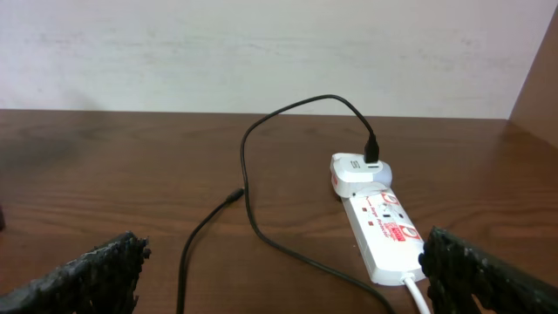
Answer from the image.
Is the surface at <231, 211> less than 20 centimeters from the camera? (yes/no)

No

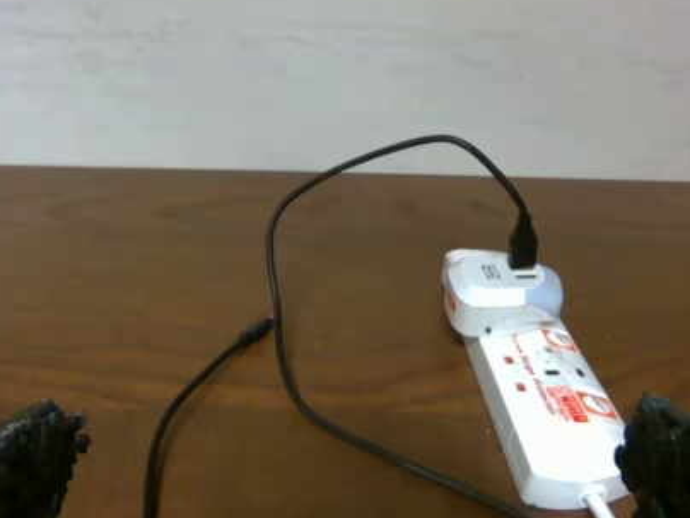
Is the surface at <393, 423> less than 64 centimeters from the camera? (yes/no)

Yes

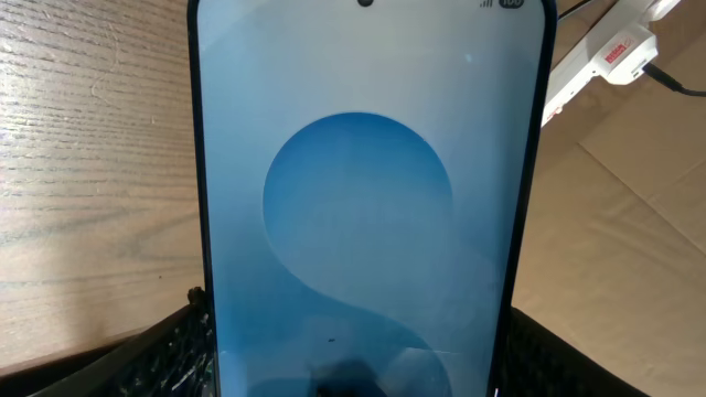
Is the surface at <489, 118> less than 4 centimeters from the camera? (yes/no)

No

